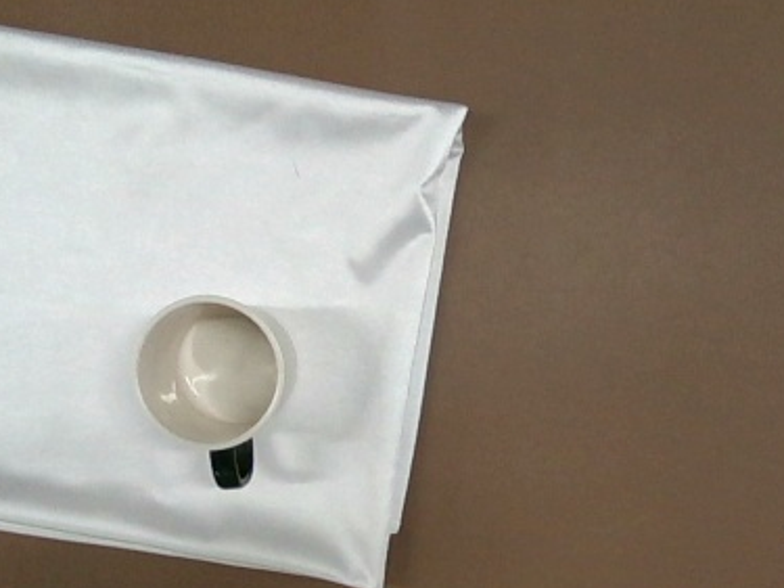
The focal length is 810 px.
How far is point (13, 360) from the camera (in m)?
0.576
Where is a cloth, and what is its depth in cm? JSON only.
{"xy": [5, 195], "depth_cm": 56.8}
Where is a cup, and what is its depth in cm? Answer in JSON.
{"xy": [214, 360], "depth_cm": 57.9}
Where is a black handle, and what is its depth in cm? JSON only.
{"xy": [231, 465], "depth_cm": 53.2}
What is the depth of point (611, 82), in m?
0.574
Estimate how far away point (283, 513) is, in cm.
58.1
